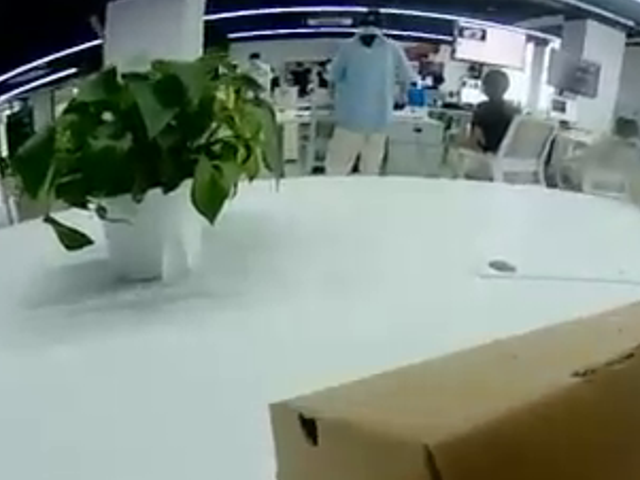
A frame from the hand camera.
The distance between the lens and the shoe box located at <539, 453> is 74mm.
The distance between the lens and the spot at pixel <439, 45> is 5715mm.
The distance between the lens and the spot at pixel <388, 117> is 2798mm.
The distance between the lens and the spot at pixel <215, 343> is 432mm.
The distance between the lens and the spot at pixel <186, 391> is 362mm.
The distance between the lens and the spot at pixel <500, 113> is 2645mm.
